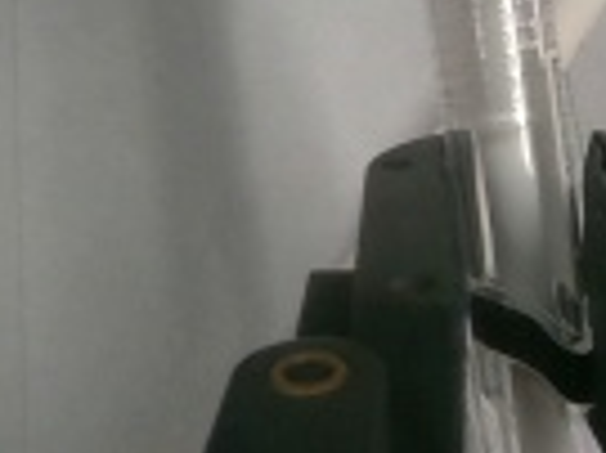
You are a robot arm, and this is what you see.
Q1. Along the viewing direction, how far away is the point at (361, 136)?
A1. The point at (361, 136) sits 160mm from the camera.

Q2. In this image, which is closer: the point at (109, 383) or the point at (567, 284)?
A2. Of the two, the point at (109, 383) and the point at (567, 284), the one nearest the camera is the point at (567, 284).

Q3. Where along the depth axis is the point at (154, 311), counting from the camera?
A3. The camera is separated from the point at (154, 311) by 147mm.

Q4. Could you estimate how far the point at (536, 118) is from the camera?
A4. The estimated depth of the point at (536, 118) from the camera is 94mm.

